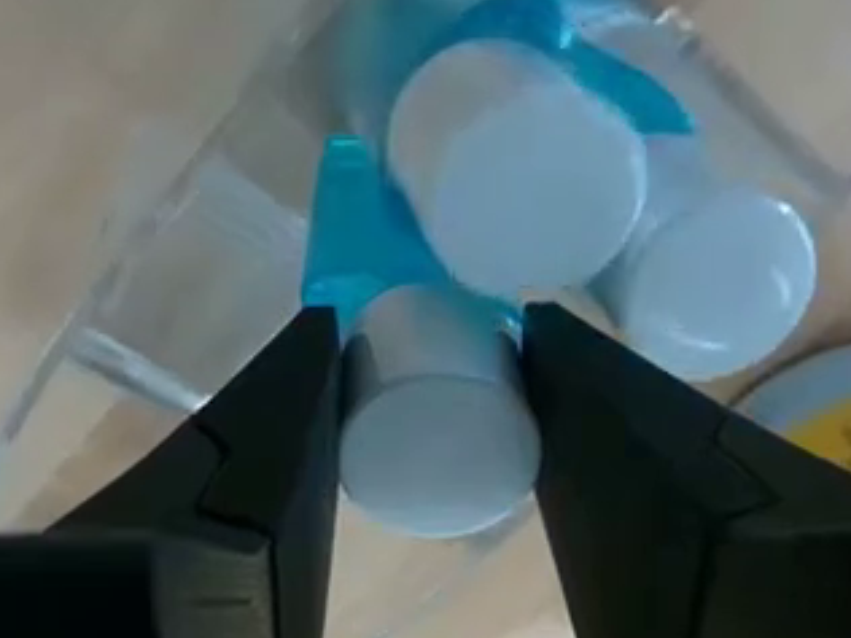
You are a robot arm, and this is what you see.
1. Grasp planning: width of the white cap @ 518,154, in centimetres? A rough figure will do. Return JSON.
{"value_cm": 3}
